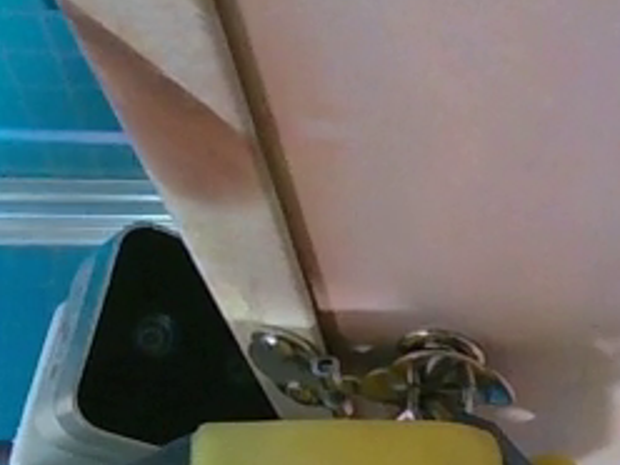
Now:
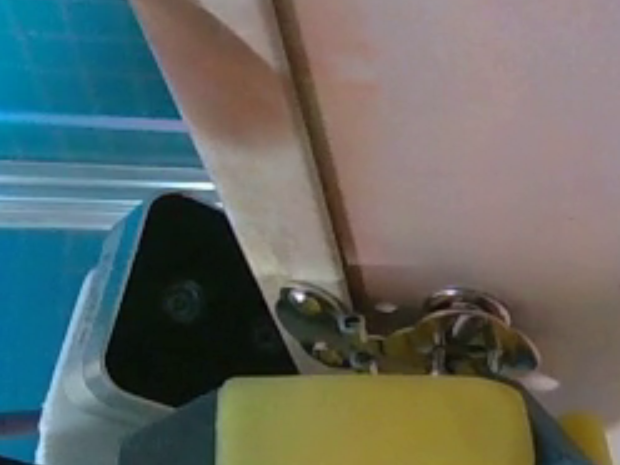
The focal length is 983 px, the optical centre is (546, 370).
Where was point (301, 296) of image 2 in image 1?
moved
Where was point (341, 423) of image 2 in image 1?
moved
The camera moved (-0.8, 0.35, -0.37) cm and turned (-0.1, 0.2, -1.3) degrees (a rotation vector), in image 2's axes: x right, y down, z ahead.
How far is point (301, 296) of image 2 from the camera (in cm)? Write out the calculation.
In image 1: it moved, so can't triangulate
Depth by eye ≈ 12.3 cm
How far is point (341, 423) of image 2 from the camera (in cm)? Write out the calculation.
In image 1: it moved, so can't triangulate
Depth by eye ≈ 11.2 cm
